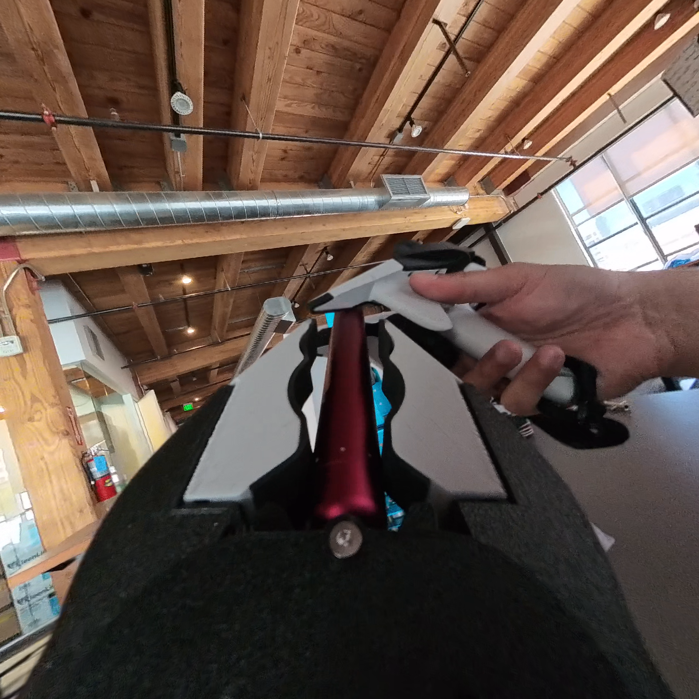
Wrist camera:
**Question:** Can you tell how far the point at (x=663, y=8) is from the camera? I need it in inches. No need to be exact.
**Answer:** ~128 inches.

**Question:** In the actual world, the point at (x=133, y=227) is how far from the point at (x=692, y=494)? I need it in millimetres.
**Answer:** ~3452 millimetres.

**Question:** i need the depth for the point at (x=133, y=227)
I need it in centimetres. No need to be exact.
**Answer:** ~261 centimetres.

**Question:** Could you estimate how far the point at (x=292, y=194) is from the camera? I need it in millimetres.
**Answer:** ~2953 millimetres.

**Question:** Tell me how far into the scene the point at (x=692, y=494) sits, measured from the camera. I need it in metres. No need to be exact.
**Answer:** ~0.25 metres.

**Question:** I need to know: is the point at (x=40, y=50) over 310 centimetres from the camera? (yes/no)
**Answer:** No.

